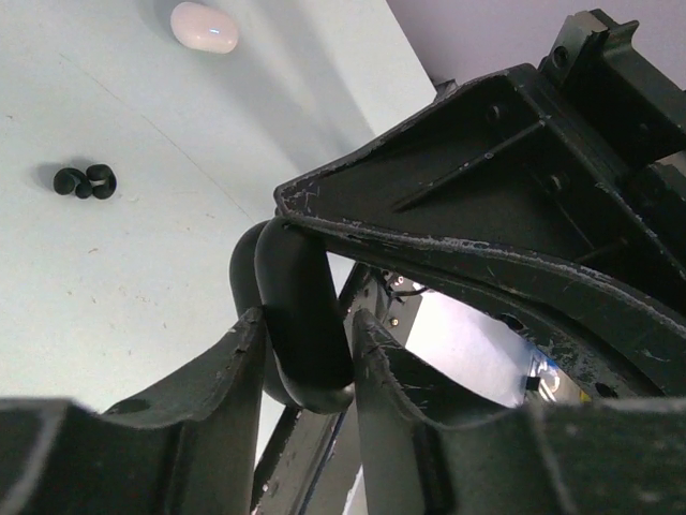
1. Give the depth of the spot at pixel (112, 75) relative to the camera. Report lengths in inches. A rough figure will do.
14 inches
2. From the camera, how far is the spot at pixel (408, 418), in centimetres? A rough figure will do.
6 centimetres
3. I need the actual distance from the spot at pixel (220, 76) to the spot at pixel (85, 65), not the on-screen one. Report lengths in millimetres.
129 millimetres
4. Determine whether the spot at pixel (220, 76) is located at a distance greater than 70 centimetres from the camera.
no
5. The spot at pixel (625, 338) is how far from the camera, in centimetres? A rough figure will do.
12 centimetres
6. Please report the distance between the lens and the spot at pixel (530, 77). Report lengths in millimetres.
139 millimetres
